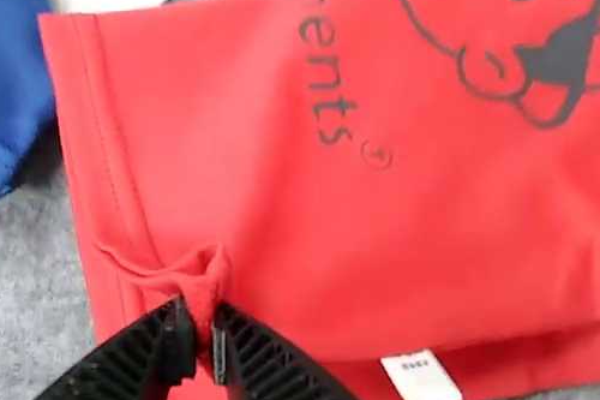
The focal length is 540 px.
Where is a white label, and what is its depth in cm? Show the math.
Position in the image: (421, 382)
Opposite edges: (399, 394), (442, 367)
Size in pixels = √((442 - 399)² + (394 - 367)²) = 51 px
Real size ≈ 1.6 cm
Depth = focal length × real size / size in pixels = 540 × 1.6 / 51 = 16.9 cm
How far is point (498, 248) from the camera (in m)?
0.168
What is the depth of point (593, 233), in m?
0.167
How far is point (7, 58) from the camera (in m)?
0.175
